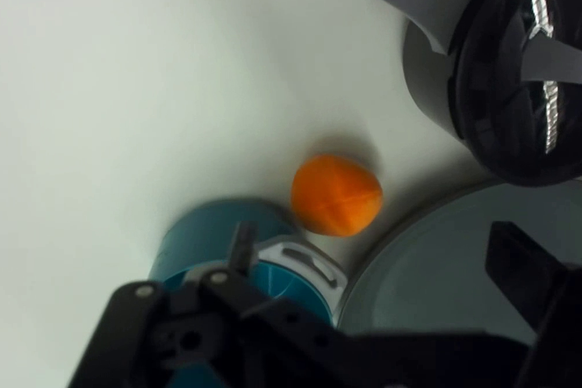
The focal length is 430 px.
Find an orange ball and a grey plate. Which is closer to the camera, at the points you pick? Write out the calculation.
Orange ball: pixel (337, 191), depth ≈ 26.3 cm
Grey plate: pixel (422, 290), depth ≈ 33.8 cm
Depths: 26.3 < 33.8
Answer: orange ball
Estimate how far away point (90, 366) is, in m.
0.08
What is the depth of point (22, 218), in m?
0.29
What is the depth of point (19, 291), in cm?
31.5
